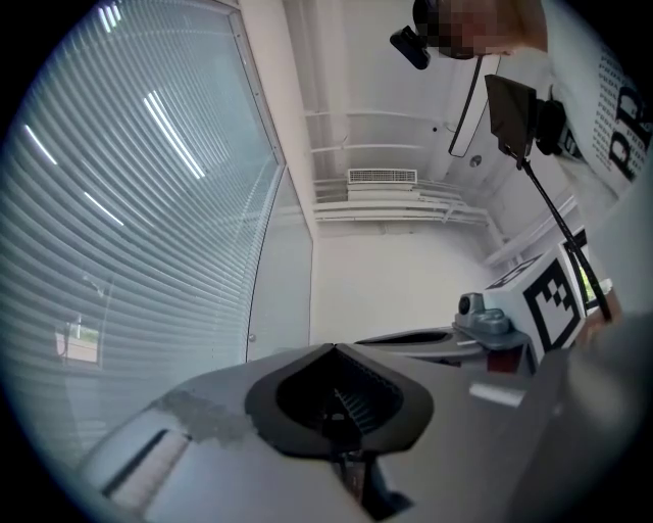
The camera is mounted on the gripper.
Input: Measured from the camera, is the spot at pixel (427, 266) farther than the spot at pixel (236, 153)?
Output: Yep
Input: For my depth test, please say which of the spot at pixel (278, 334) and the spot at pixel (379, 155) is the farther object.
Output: The spot at pixel (379, 155)
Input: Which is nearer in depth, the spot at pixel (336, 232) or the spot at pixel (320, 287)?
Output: The spot at pixel (320, 287)
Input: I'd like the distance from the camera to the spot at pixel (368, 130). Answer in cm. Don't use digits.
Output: One hundred forty-six centimetres
